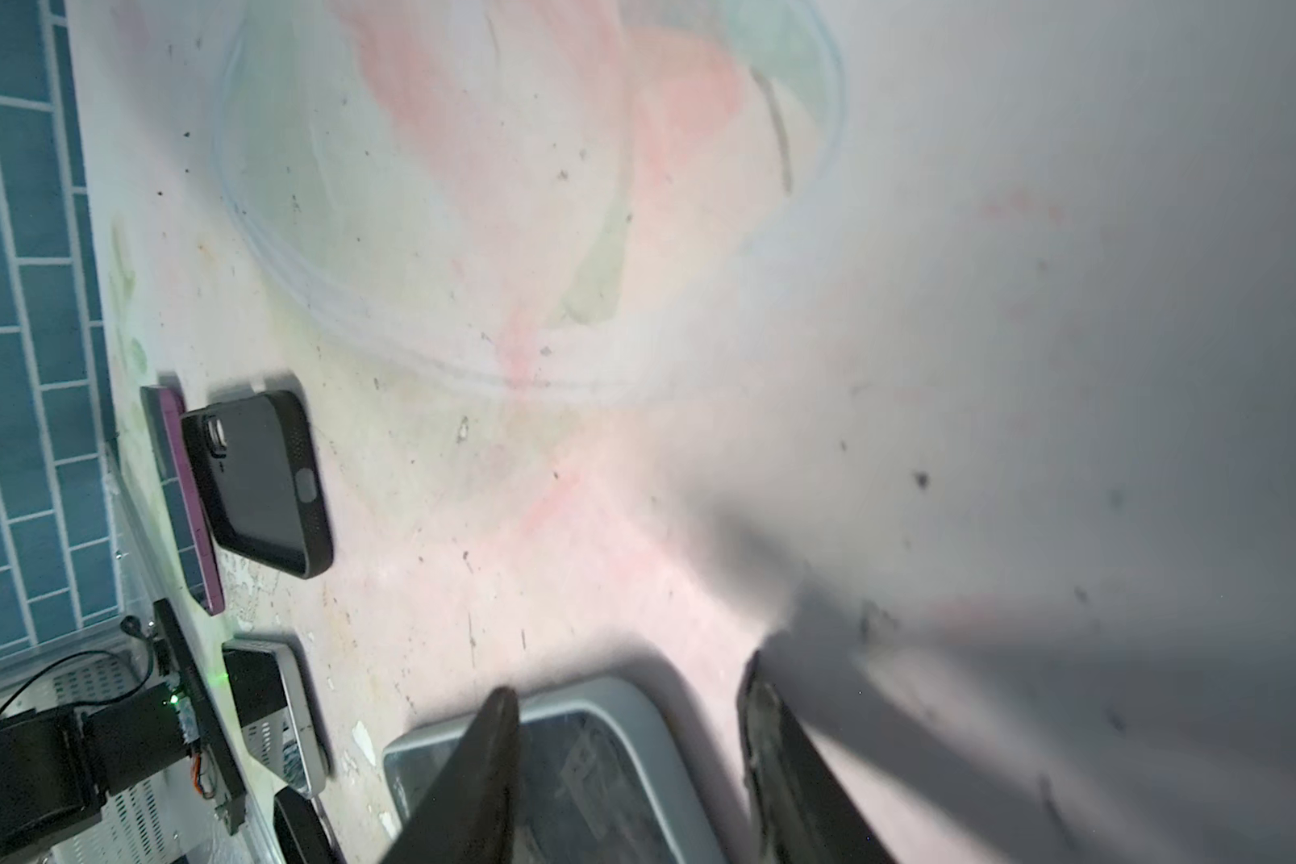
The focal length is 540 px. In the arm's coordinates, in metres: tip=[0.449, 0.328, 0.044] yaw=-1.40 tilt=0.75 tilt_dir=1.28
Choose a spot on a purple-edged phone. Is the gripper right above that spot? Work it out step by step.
Purple-edged phone: pixel (160, 398)
Where the gripper would land: (688, 651)
Gap right in the image ≈ -0.379 m
Gap up in the image ≈ 0.014 m
Image right, in the arm's axes = (cos(yaw), sin(yaw)) = (cos(-1.40), sin(-1.40)) = (0.170, -0.985)
Image up, in the arm's axes = (-sin(yaw), cos(yaw)) = (0.985, 0.170)
Move = gap right × image right + gap up × image up = -0.379 × (0.170, -0.985) + 0.014 × (0.985, 0.170) = (-0.051, 0.376) m
Target = tip + move = (0.449, 0.328) + (-0.051, 0.376) = (0.398, 0.704) m
Distance to move = √((-0.051)² + 0.376²) = 0.379 m
Lined up (within 0.02 m)? 0.379 ≥ 0.02, so no
